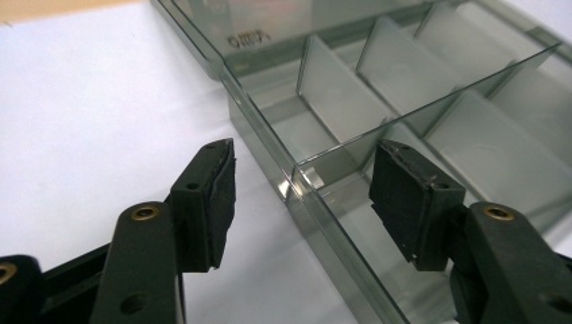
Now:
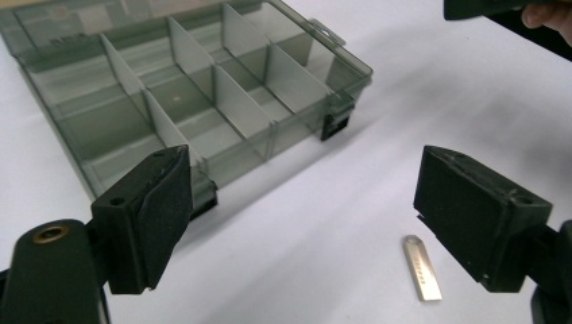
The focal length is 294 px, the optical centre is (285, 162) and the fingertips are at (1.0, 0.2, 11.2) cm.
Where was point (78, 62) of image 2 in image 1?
[271, 66]
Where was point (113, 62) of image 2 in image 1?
[310, 66]
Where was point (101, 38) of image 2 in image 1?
[309, 40]
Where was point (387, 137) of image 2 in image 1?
out of view
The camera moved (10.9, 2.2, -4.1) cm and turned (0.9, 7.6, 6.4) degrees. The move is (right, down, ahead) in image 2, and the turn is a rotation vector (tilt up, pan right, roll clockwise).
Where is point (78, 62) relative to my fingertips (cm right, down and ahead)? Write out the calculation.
Match in image 1: (271, 66)
Lens distortion: small
Without the rotation = (271, 66) rotated by (-0.9, -7.6, -6.4) degrees = (221, 74)
Shift in x = 221 − 78 = 143 px
Pixels from centre = 221 − 285 = -64 px
Depth = (focal length × move right − pixels from centre × move ahead) ÷ shift = (294 × 10.9 − (-64) × (-4.1)) ÷ 143 = (3204.6 − 262.4) ÷ 143 = 2942.2 ÷ 143 = 20.6 cm
Right of the camera ≈ -14.7 cm
Down from the camera ≈ -7.1 cm
From the fingertips = (right, down, depth) − fingertips = (-14.7, -7.1, 20.6) − (1.0, 0.2, 11.2) = (-15.7, -7.3, 9.4) cm
Would closing now pinch that exact spot? no
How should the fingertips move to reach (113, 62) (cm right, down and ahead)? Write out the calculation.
Match in image 1: (310, 66)
Lens distortion: small
Without the rotation = (310, 66) rotated by (-0.9, -7.6, -6.4) degrees = (260, 71)
Shift in x = 260 − 113 = 147 px
Pixels from centre = 260 − 285 = -25 px
Depth = (focal length × move right − pixels from centre × move ahead) ÷ shift = (294 × 10.9 − (-25) × (-4.1)) ÷ 147 = (3204.6 − 102.5) ÷ 147 = 3102.1 ÷ 147 = 21.1 cm
Right of the camera ≈ -12.5 cm
Down from the camera ≈ -7.2 cm
From the fingertips = (right, down, depth) − fingertips = (-12.5, -7.2, 21.1) − (1.0, 0.2, 11.2) = (-13.5, -7.4, 9.9) cm
Would closing now pinch that exact spot? no
